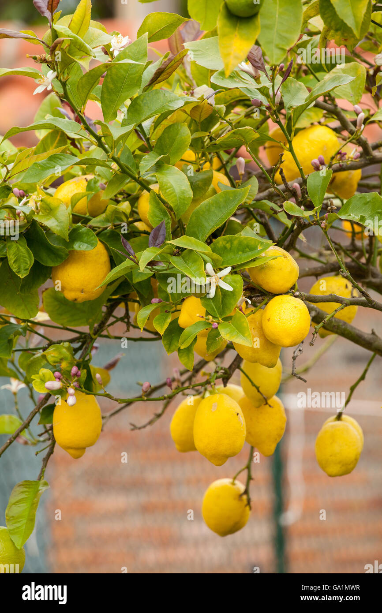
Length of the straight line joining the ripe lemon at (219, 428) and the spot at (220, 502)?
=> 28.3 centimetres
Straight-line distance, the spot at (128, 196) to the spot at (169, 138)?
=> I'd say 15.7 centimetres.
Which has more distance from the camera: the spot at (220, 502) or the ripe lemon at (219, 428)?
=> Looks like the spot at (220, 502).
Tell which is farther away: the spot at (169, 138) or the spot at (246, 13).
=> I'd go with the spot at (169, 138).
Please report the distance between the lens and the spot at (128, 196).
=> It's about 106.1 centimetres away.
